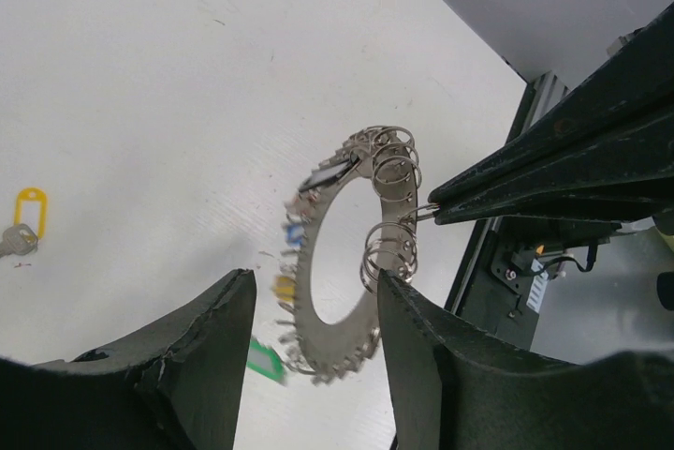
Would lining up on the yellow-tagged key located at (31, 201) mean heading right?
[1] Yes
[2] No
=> 2
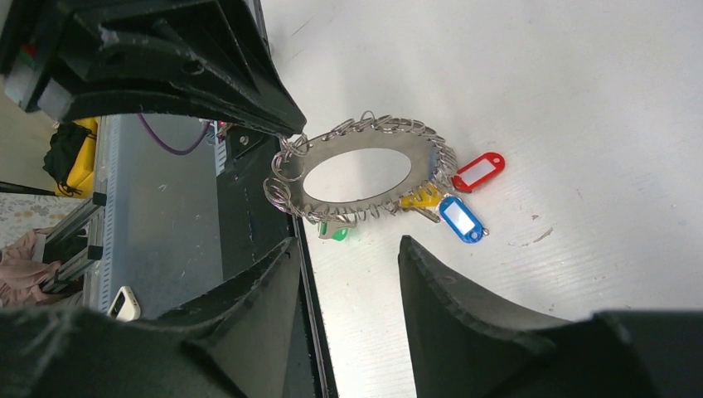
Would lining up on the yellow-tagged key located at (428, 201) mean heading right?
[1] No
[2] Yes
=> 2
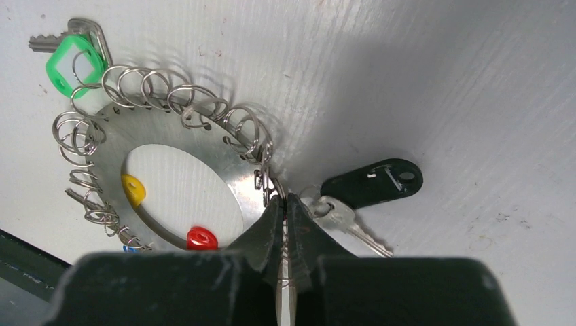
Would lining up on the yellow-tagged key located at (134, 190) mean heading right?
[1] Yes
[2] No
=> 2
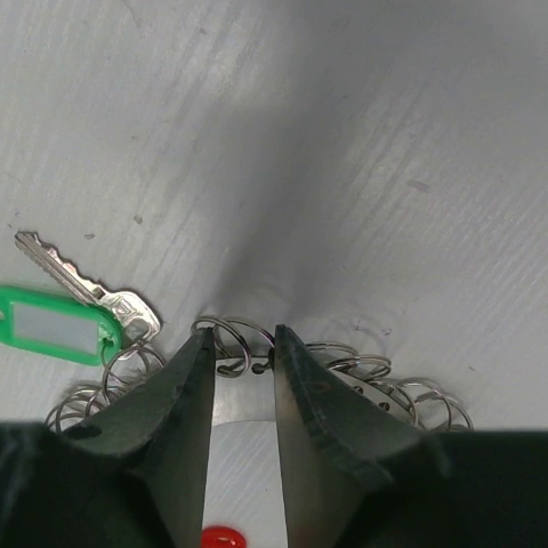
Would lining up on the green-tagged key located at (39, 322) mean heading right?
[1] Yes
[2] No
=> 2
